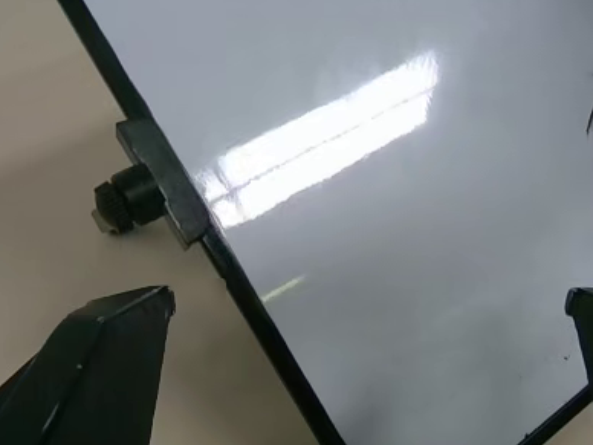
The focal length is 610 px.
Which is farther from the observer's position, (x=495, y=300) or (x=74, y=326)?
(x=495, y=300)

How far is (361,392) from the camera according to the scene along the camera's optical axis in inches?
5.73

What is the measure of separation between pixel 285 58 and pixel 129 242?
106 millimetres

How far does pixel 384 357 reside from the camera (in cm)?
14.9

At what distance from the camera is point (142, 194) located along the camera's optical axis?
0.135 metres

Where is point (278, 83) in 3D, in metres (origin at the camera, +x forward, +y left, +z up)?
(0.156, 0.004, 0.035)

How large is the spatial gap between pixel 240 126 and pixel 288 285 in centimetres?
4.1

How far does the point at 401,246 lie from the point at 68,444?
0.348 ft

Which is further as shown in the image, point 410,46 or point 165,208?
point 410,46

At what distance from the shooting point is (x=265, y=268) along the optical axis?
0.146 meters

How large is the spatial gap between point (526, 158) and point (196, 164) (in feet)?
0.304

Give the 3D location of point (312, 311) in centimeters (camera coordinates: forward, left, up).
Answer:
(14.7, -0.4, -2.2)

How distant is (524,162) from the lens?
0.559 feet

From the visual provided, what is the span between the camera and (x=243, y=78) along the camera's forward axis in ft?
0.505

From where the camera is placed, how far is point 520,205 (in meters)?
0.167

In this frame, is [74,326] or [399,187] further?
[399,187]

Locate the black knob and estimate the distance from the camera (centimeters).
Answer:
(123, 201), 13.5 centimeters

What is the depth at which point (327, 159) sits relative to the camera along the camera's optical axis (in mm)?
156
